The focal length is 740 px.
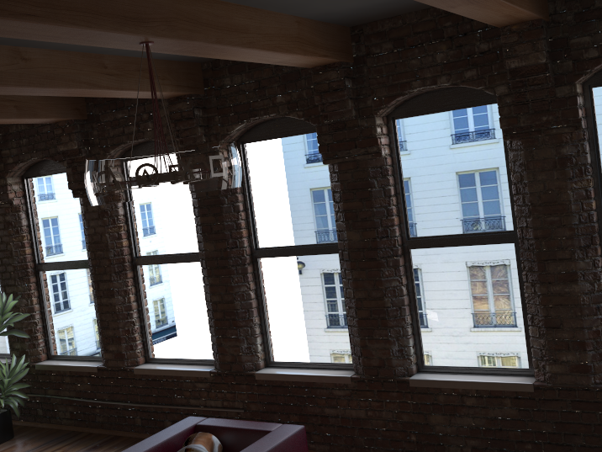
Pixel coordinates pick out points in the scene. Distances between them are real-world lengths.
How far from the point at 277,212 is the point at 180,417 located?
2213mm

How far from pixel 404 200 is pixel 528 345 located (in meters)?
1.40

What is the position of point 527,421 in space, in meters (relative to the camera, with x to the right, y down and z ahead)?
(1.60, 1.37, 5.25)

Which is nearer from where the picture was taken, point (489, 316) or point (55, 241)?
point (489, 316)

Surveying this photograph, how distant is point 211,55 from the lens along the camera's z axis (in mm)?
4535

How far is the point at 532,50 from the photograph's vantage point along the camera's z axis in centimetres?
468

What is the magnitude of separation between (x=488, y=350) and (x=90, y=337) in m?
4.28

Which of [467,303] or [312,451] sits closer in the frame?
[467,303]

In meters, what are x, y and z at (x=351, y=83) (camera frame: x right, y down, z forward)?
(0.37, -1.06, 5.53)

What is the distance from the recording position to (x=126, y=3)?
365 cm

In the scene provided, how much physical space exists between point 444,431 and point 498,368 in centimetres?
63

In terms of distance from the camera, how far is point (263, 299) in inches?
259

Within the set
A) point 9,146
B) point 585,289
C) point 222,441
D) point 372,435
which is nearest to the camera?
point 585,289

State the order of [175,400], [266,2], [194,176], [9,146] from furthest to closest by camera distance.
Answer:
1. [9,146]
2. [175,400]
3. [266,2]
4. [194,176]

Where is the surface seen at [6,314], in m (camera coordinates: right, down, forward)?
(-2.96, 0.89, 7.64)

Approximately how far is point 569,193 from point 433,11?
1577 mm

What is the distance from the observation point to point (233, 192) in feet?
21.2

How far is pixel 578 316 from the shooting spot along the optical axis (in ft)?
16.3

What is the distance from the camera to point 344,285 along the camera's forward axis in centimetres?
600

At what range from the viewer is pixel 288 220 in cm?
636

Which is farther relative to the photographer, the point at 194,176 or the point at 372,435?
the point at 372,435

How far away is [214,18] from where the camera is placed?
166 inches

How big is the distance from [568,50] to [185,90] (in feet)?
10.0
